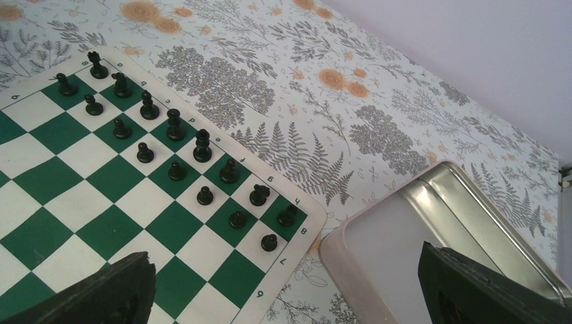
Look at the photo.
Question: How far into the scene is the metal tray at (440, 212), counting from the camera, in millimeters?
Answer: 350

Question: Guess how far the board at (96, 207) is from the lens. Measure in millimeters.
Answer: 256

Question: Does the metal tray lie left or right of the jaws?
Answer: right

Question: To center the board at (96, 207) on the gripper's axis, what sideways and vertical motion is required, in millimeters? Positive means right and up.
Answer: (-177, -73)

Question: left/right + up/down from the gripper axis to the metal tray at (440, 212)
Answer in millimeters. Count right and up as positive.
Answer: (178, -131)

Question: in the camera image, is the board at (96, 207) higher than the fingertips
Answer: yes

